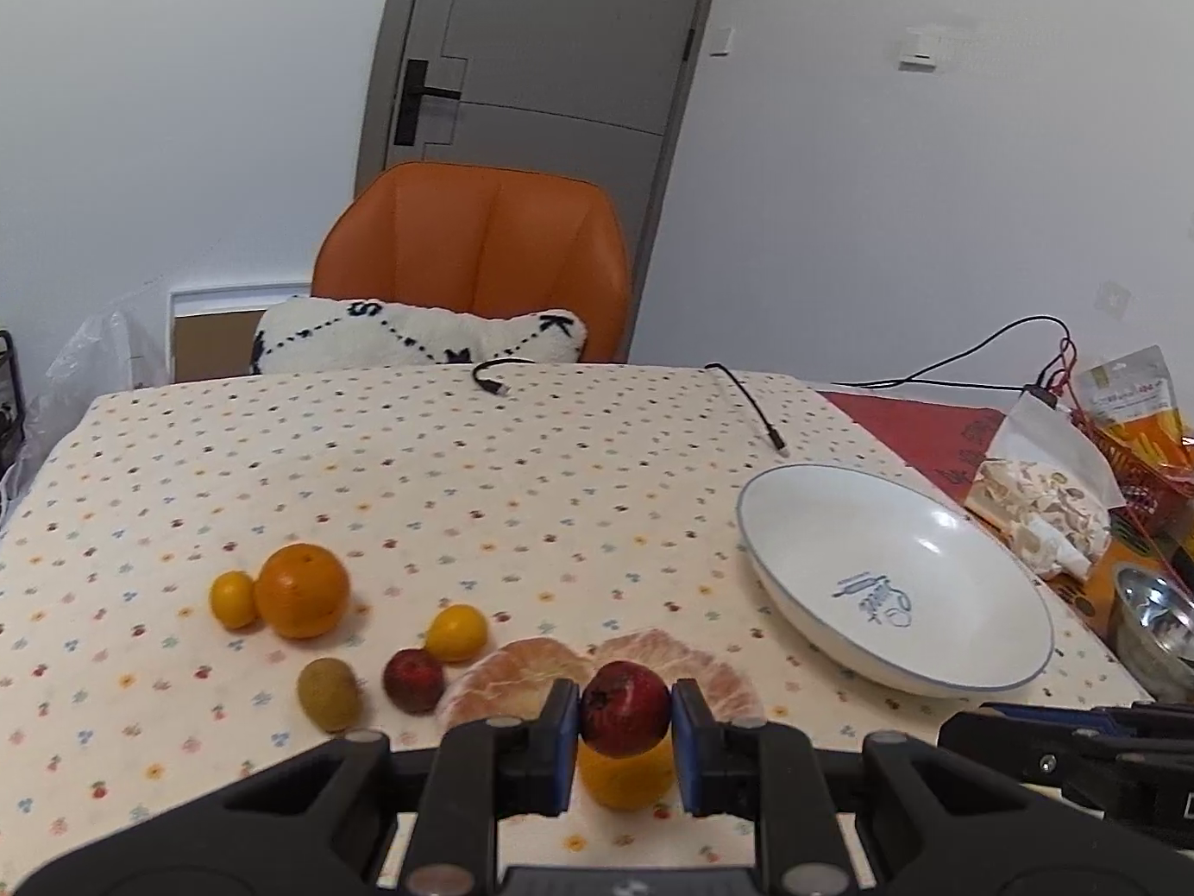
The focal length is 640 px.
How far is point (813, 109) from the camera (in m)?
1.177
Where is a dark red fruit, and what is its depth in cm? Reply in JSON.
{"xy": [624, 715], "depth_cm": 14.7}
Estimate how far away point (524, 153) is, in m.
1.498
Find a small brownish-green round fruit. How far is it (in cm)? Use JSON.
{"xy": [326, 688], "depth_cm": 21.7}
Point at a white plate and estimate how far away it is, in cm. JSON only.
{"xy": [877, 571], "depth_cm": 39.3}
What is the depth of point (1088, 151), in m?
0.674
